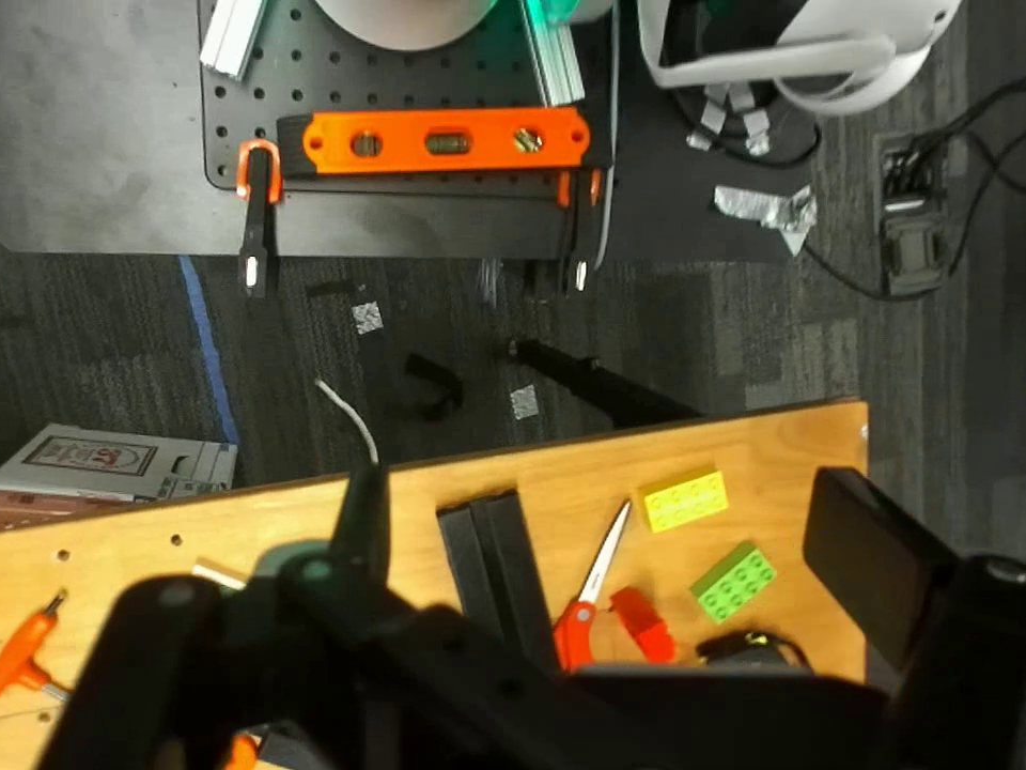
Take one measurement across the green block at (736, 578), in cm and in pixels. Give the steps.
Real size ≈ 6.4 cm
Edges: (703, 608), (763, 556)
Apparent size = √((763 - 703)² + (608 - 556)²) = 79 px
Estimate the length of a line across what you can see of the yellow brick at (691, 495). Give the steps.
Real size ≈ 6.6 cm
Edges: (646, 511), (724, 485)
Apparent size = √((724 - 646)² + (511 - 485)²) = 82 px
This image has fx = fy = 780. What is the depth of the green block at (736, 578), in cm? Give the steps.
Distance = focal length · real size / apparent size = 780 · 6.4 / 79 = 63.2 cm
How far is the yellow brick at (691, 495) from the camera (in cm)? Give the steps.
Distance = focal length · real size / apparent size = 780 · 6.6 / 82 = 62.8 cm
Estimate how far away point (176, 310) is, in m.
1.403
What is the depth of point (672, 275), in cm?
152.3
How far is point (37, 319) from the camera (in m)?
1.373
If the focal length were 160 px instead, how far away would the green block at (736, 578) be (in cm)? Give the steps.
Distance = focal length · real size / apparent size = 160 · 6.4 / 79 = 13.0 cm
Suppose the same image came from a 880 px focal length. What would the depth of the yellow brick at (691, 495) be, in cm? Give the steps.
Distance = focal length · real size / apparent size = 880 · 6.6 / 82 = 70.8 cm
